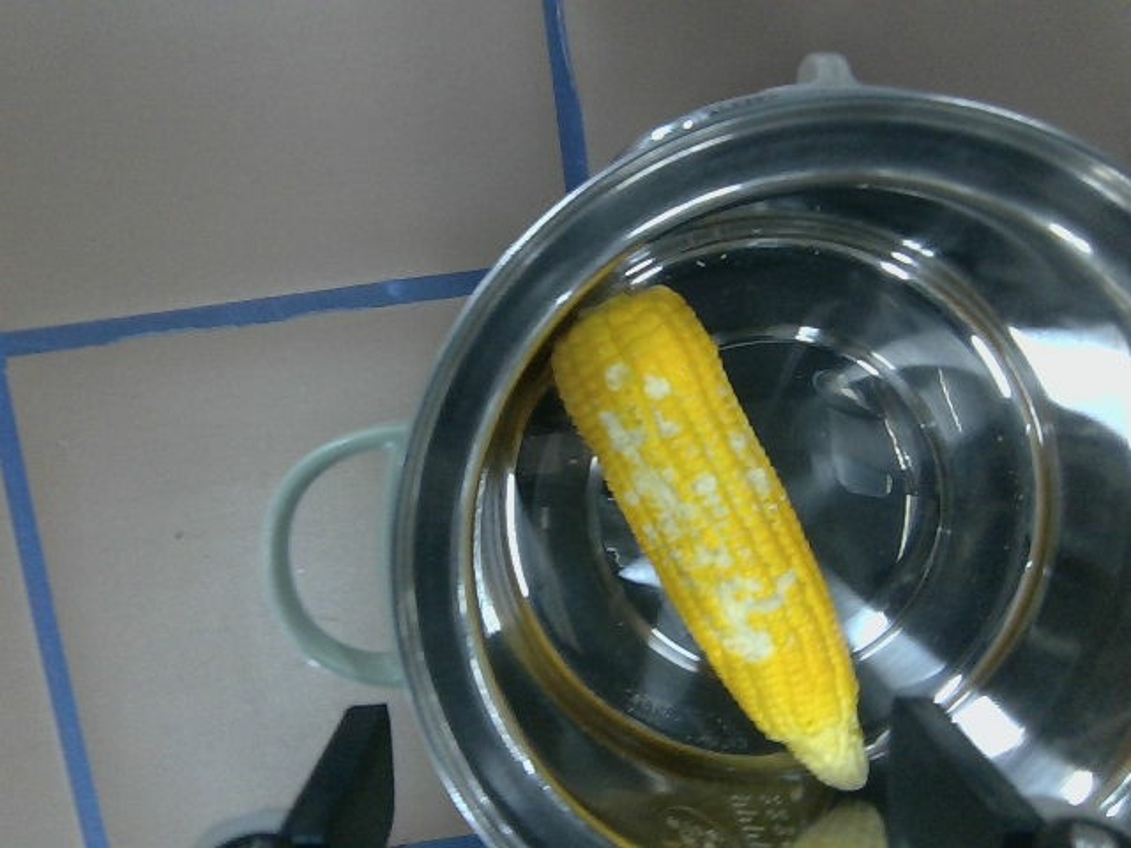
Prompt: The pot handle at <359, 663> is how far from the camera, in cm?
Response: 22.0

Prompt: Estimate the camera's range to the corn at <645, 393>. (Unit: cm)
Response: 23.9

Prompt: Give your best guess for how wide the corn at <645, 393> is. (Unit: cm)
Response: 4.6

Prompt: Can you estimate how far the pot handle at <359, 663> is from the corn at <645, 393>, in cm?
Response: 10.9

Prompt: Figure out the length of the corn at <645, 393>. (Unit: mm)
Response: 182

